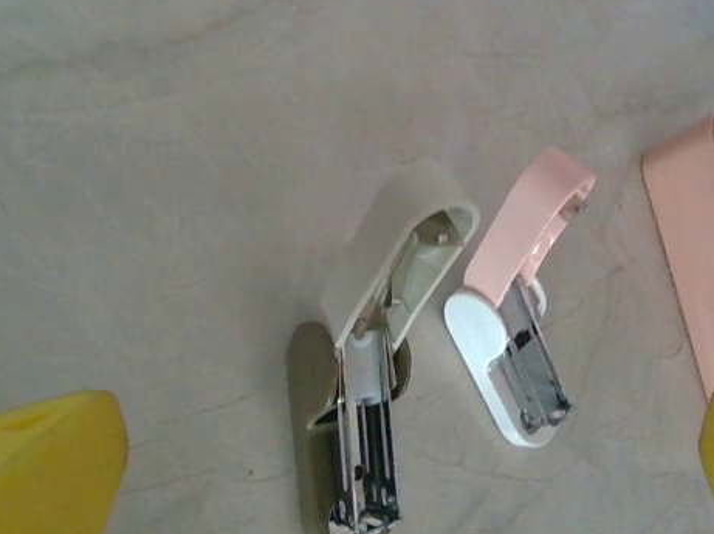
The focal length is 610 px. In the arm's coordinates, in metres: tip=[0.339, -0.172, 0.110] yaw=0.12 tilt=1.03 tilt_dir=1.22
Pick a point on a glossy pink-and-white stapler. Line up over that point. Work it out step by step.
Glossy pink-and-white stapler: at (494, 314)
Going straight down, the gripper lands at: (204, 440)
Gap right in the picture ≈ 0.080 m
Gap up in the picture ≈ 0.039 m
Picture right, in the arm's axes = (cos(yaw), sin(yaw)) = (cos(0.12), sin(0.12)) = (0.993, 0.120)
Picture up, in the arm's axes = (-sin(yaw), cos(yaw)) = (-0.120, 0.993)
Move = gap right × picture right + gap up × picture up = 0.080 × (0.993, 0.120) + 0.039 × (-0.120, 0.993) = (0.075, 0.048) m
Target = tip + move = (0.339, -0.172) + (0.075, 0.048) = (0.414, -0.124) m
Distance to move = √(0.075² + 0.048²) = 0.089 m
Lined up already (within 0.02 m)? 0.089 ≥ 0.02, so no
